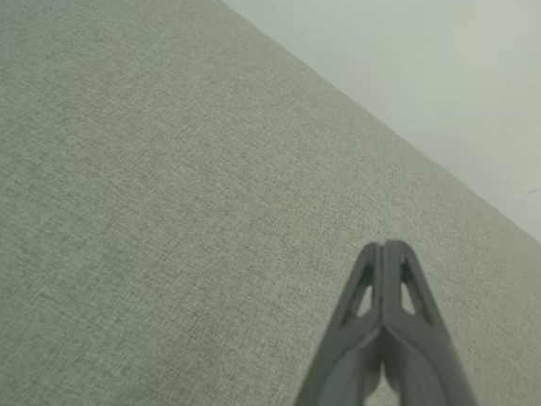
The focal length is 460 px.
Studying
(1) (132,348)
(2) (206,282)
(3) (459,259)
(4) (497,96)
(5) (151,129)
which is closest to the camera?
(1) (132,348)

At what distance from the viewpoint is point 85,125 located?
24.6cm

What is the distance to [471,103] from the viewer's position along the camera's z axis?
1.902 ft

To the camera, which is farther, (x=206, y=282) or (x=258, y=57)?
(x=258, y=57)

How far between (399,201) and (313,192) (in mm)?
85

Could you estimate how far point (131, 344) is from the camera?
0.180m

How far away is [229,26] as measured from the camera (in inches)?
16.70

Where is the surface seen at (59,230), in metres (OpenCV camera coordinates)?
(-0.081, 0.011, 0.200)

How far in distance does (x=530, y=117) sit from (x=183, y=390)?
570 mm

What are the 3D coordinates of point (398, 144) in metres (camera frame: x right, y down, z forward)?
(0.120, -0.056, 0.422)

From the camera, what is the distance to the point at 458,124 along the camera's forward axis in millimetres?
596

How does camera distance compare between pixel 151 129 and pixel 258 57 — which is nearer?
pixel 151 129

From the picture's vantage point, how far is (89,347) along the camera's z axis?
17.4 cm

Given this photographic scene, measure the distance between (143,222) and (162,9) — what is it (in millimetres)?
222

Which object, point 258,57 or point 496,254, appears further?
point 258,57

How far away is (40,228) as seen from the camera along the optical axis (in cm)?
19.7

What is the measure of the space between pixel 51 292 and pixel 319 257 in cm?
12.4

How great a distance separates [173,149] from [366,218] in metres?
0.123

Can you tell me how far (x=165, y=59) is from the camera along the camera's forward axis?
1.059 ft

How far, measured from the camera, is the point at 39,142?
228mm

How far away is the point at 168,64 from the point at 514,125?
0.463 m

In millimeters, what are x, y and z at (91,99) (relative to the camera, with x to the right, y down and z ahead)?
(-89, -52, 262)

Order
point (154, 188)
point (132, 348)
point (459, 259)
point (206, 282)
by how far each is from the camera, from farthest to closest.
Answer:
point (459, 259) > point (154, 188) > point (206, 282) > point (132, 348)
